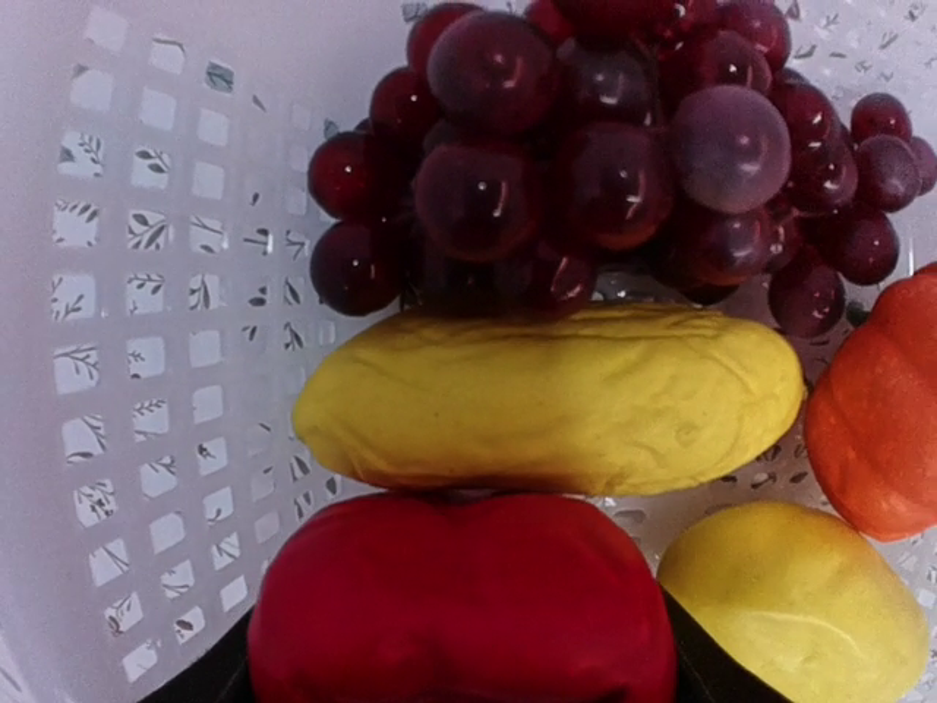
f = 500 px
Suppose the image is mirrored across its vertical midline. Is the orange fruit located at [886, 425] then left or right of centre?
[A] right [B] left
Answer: B
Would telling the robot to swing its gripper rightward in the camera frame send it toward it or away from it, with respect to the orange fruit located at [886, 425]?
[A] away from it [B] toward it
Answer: B
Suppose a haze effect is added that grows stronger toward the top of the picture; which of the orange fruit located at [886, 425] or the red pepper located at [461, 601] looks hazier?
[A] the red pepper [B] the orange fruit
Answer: B
